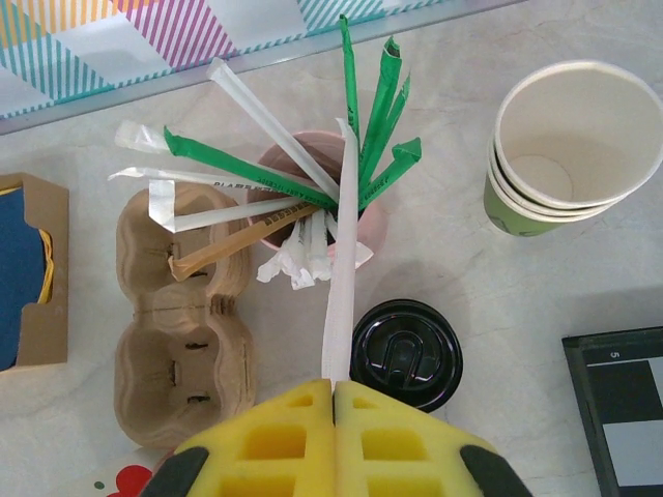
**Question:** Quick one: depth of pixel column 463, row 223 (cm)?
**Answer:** About 37.4 centimeters

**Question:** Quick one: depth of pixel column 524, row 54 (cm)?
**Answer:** About 39.3 centimeters

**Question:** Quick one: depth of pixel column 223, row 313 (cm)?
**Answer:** About 34.3 centimeters

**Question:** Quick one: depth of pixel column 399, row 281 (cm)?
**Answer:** About 37.7 centimeters

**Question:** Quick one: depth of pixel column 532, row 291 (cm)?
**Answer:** About 35.0 centimeters

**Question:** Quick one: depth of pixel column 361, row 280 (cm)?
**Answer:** About 38.5 centimeters

